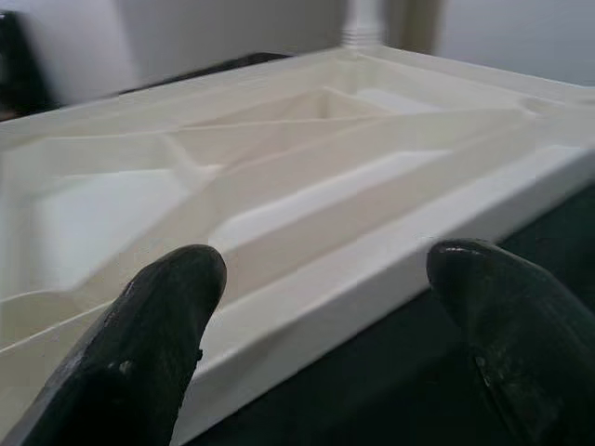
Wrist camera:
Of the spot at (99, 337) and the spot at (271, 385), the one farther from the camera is the spot at (271, 385).
